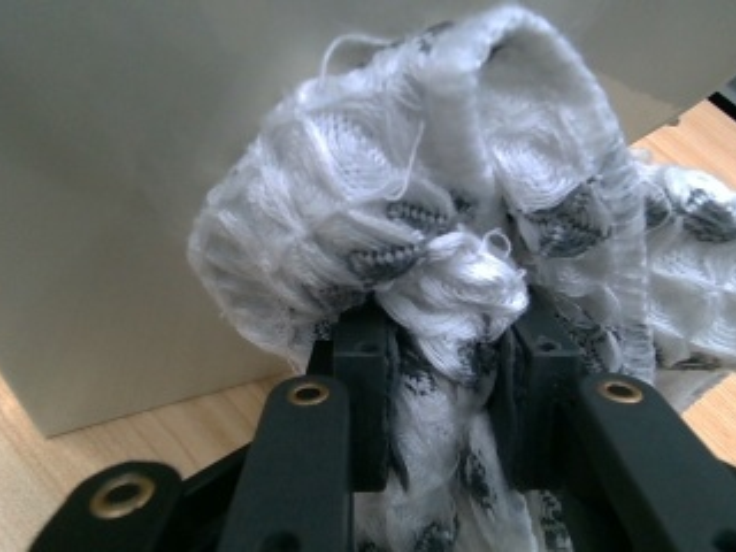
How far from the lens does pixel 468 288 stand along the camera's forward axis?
0.076 meters

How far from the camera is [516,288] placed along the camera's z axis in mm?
77

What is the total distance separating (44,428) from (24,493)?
0.048 ft

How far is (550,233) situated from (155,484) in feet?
0.206

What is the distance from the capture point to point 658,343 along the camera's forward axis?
8.1cm

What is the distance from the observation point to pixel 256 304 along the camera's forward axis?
0.084 metres

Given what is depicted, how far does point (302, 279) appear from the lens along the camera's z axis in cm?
7.7

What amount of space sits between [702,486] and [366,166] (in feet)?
0.177

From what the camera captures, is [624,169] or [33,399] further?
[33,399]

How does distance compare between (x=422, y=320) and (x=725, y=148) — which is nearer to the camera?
(x=422, y=320)

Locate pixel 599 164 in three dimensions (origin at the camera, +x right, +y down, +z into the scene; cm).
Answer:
(3.4, -1.6, 7.1)

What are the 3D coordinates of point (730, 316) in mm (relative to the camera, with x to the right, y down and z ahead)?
(58, 6, 76)

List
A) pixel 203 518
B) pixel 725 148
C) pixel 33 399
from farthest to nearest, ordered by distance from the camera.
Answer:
pixel 725 148
pixel 33 399
pixel 203 518

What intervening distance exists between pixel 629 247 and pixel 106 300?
0.319 feet

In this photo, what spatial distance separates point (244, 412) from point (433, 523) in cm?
8.3

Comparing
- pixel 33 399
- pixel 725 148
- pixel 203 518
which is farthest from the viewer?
pixel 725 148

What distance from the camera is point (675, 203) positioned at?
0.074 m

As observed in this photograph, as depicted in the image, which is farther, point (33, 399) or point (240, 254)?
point (33, 399)

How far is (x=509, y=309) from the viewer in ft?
0.253

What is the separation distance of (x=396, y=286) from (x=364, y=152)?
22mm

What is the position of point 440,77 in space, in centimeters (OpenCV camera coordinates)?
(1.0, -2.6, 6.5)

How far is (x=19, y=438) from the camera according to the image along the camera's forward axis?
12.7 cm

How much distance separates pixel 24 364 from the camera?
106 millimetres
